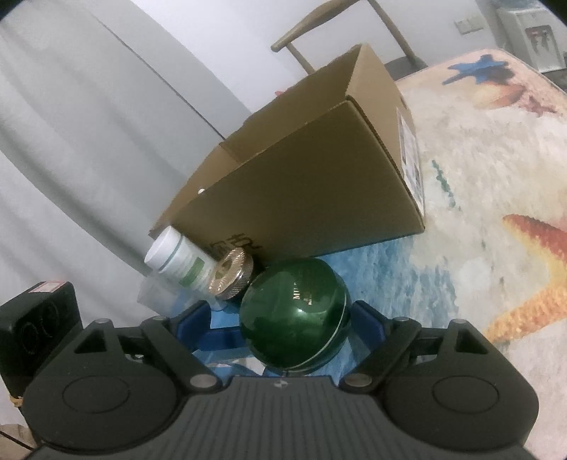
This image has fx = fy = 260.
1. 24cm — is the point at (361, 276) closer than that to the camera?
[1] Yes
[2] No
[1]
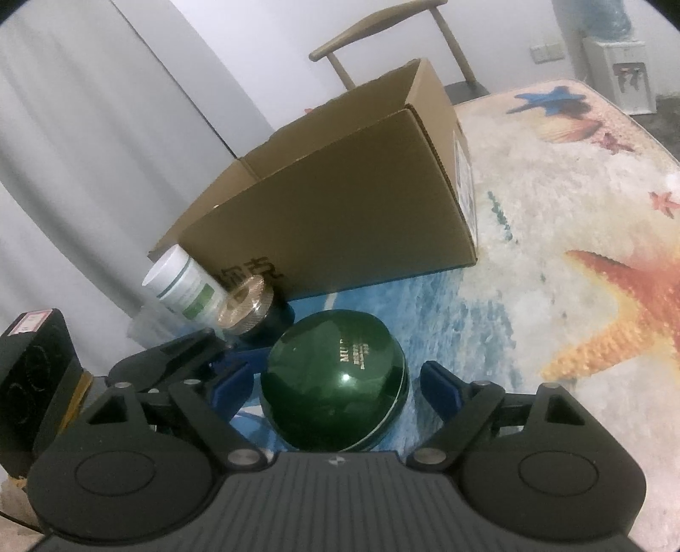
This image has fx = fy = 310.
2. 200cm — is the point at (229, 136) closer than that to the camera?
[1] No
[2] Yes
[2]
